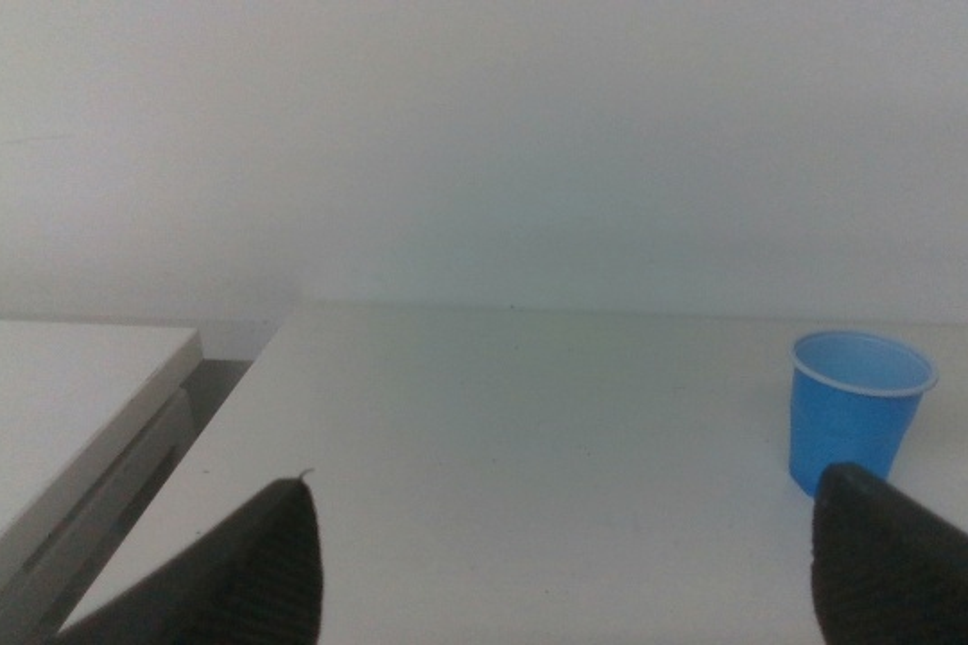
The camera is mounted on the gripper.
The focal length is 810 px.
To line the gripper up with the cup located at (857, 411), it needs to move 15.2 cm right.
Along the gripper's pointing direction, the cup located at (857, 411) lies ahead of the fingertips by 25.3 cm.
